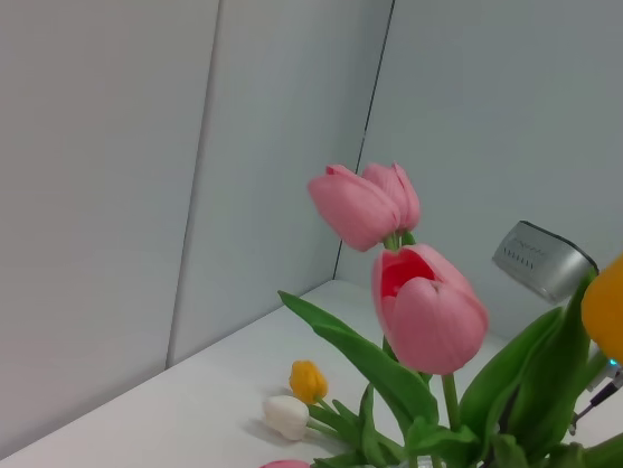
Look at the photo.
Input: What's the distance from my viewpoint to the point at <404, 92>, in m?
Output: Roughly 1.021 metres from the viewpoint.
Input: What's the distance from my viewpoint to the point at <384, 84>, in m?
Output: Roughly 1.035 metres from the viewpoint.
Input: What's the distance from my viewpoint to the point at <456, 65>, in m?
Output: Roughly 0.977 metres from the viewpoint.
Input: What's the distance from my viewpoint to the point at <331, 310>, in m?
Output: Roughly 0.973 metres from the viewpoint.
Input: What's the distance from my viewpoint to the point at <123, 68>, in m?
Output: Roughly 0.555 metres from the viewpoint.
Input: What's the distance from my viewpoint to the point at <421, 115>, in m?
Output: Roughly 1.015 metres from the viewpoint.
